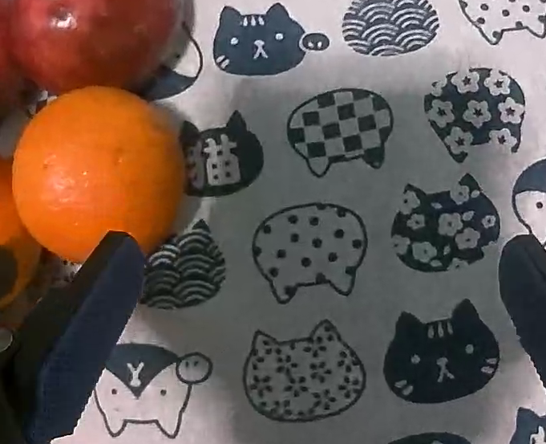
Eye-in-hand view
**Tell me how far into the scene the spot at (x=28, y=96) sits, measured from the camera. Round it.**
About 21 centimetres

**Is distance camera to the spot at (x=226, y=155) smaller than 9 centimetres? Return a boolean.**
False

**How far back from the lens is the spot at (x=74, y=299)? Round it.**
About 9 centimetres

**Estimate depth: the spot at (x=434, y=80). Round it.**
About 18 centimetres

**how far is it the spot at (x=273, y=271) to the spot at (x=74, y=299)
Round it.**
About 10 centimetres

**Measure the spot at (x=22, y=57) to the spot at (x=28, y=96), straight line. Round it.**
About 5 centimetres

